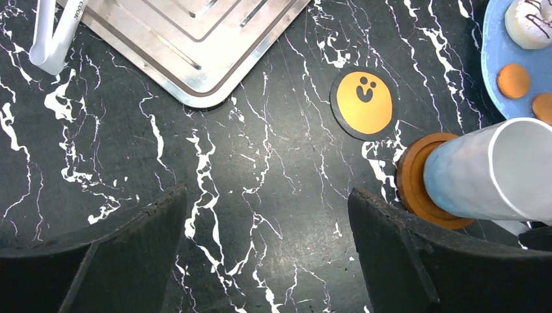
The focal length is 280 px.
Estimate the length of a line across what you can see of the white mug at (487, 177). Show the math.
Real size ≈ 8.4 cm
Edge pixels: (487, 127), (487, 219)
Apparent size = 219 - 127 = 92 px
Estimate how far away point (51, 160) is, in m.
0.29
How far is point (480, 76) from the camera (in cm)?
34.8
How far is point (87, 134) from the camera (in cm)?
29.9
